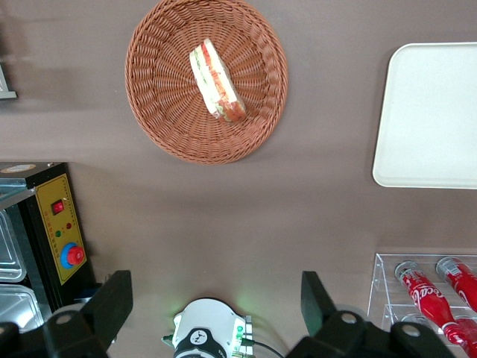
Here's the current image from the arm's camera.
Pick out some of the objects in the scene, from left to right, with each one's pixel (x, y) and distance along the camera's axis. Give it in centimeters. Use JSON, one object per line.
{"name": "clear plastic container", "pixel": [19, 305], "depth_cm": 65.1}
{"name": "round wicker basket", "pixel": [165, 98], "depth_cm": 57.0}
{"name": "wrapped sandwich", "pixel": [212, 76], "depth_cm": 47.3}
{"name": "clear plastic bin", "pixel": [390, 302], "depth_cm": 67.0}
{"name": "red soda bottle", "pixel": [426, 297], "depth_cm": 53.6}
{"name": "white rectangular tray", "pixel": [427, 138], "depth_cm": 55.1}
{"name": "red soda bottle", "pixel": [463, 281], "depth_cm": 56.0}

